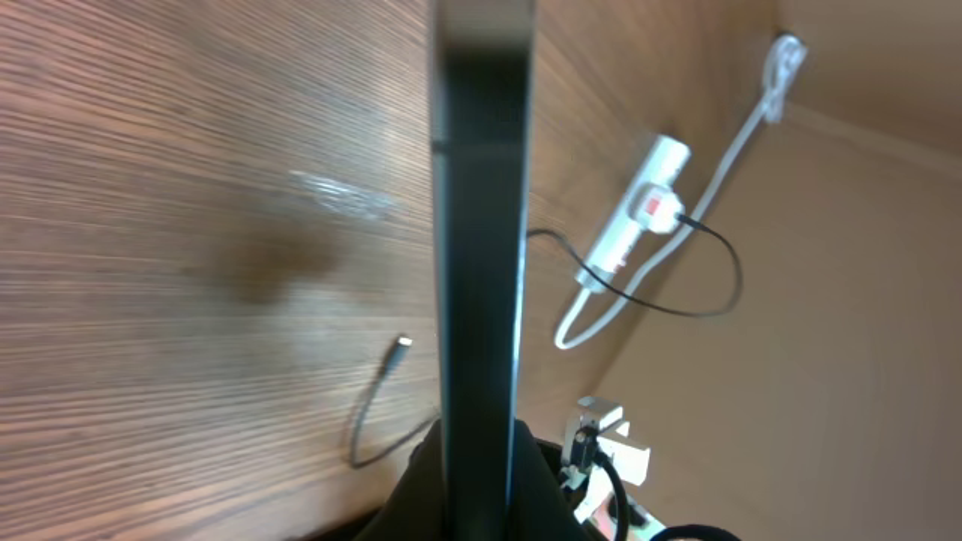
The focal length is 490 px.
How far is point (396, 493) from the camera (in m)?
0.064
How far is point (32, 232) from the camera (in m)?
0.189
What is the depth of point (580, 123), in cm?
43.1
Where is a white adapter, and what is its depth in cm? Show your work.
Location: (647, 197)
Opposite edges: (605, 280), (685, 146)
Span in the image = √((685 − 605)² + (280 − 146)²) = 156 px
Actual span ≈ 18.7 cm
Depth = focal length × actual span / span in the image = 490 × 18.7 / 156 = 58.7 cm
